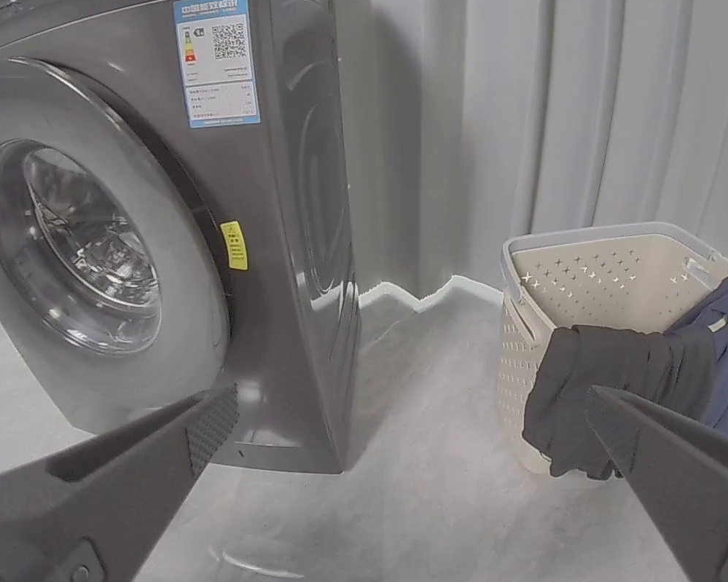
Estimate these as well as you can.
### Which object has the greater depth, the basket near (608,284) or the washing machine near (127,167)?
The basket is the farther one.

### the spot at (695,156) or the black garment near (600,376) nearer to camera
The black garment near (600,376) is nearer the lens.

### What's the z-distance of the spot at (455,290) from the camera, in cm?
Its depth is about 106.5 cm.

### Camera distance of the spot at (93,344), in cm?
Roughly 50.1 cm.

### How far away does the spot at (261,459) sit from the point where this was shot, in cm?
Depth: 64.8 cm.

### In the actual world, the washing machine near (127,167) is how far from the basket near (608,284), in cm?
78.1 cm or so.

